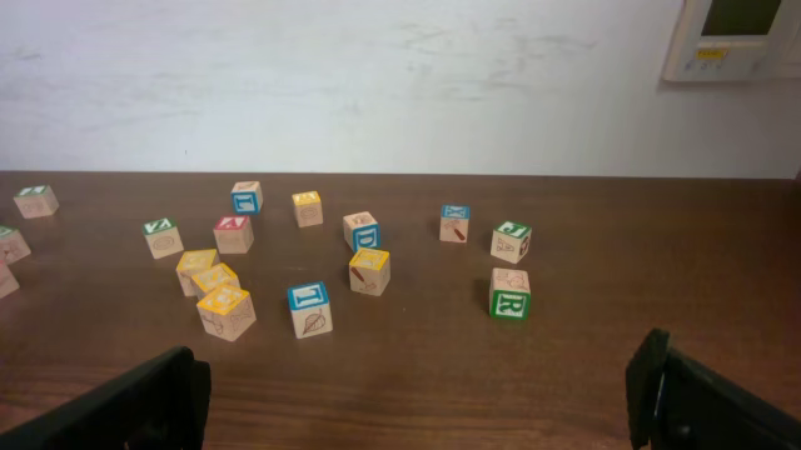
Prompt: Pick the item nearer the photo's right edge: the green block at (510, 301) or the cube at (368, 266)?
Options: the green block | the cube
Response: the green block

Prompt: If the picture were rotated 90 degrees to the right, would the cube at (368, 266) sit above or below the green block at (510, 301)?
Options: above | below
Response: above

